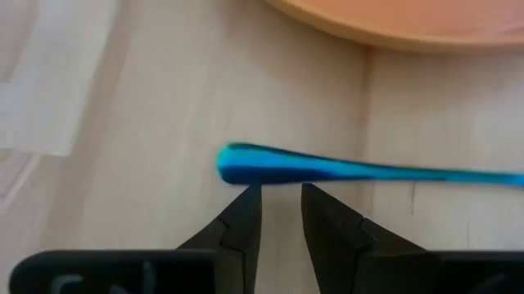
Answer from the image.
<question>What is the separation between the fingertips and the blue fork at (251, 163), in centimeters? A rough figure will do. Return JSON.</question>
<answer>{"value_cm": 2}</answer>
